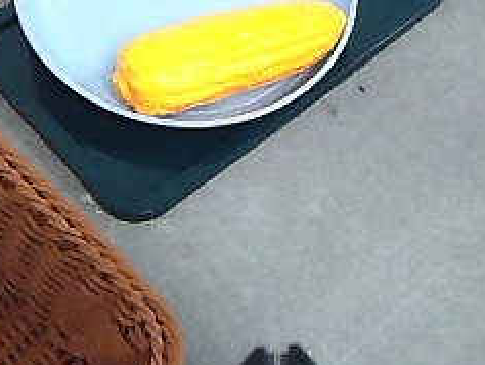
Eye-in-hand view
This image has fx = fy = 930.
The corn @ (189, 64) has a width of 2 inches.
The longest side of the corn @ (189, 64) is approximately 5 inches.
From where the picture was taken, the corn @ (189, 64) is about 20 inches away.
